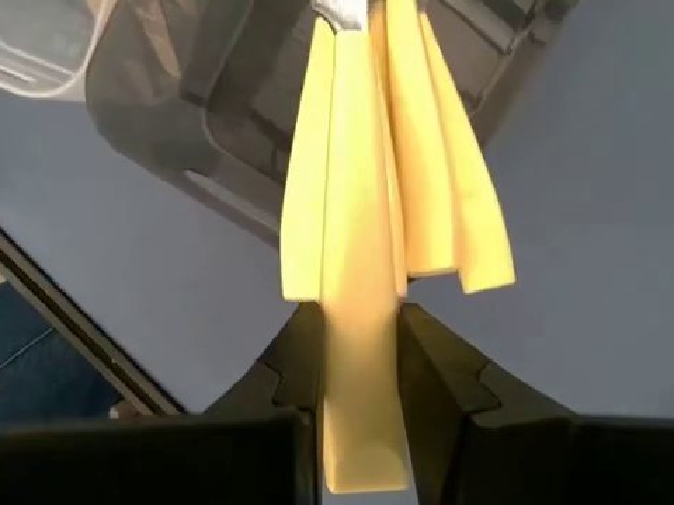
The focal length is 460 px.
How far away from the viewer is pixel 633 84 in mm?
212

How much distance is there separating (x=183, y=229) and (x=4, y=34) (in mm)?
145

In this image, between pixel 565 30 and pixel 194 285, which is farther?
pixel 194 285

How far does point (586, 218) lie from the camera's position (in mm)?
222

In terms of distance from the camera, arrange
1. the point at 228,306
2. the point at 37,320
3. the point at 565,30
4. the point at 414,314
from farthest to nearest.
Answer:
1. the point at 37,320
2. the point at 228,306
3. the point at 565,30
4. the point at 414,314

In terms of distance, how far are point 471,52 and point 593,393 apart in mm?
179

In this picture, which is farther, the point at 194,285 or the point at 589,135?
the point at 194,285

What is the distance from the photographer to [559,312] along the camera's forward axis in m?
0.23

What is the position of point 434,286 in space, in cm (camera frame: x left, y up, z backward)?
(-5.0, -1.8, -23.5)

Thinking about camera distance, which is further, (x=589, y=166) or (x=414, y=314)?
(x=589, y=166)

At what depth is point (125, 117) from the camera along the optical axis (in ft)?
0.62

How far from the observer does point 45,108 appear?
24.5 cm

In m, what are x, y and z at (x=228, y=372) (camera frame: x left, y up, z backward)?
(0.062, -0.068, -0.256)

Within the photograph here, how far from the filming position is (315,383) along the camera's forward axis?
0.07 meters

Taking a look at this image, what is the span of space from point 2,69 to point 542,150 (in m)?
0.29

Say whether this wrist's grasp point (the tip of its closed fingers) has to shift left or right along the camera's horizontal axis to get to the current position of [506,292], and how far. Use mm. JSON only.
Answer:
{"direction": "right", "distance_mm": 78}

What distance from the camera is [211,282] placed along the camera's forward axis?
24.9 cm

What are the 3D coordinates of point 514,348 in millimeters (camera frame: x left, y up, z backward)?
(-90, -49, -235)

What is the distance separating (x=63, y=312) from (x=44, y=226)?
0.05 metres

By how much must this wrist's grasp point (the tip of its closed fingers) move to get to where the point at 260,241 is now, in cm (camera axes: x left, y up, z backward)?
(4.7, 2.5, -13.3)

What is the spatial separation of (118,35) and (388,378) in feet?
0.51

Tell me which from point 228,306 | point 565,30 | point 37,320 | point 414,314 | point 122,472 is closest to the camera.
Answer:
point 122,472

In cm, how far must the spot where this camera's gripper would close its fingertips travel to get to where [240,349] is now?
16.0

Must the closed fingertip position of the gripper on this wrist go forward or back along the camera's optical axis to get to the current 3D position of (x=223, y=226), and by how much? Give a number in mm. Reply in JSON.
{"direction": "forward", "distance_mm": 134}

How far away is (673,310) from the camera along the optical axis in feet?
0.73

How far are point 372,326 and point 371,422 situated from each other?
20mm

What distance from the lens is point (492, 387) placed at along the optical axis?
67mm
